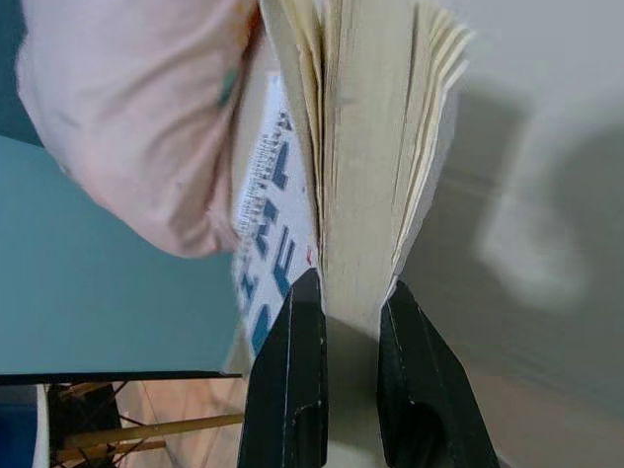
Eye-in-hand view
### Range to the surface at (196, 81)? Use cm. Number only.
34.0

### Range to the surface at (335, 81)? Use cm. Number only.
8.1

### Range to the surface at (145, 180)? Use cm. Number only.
33.1

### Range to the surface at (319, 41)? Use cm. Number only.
8.3

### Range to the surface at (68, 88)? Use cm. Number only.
31.4

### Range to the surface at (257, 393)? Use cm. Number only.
6.7

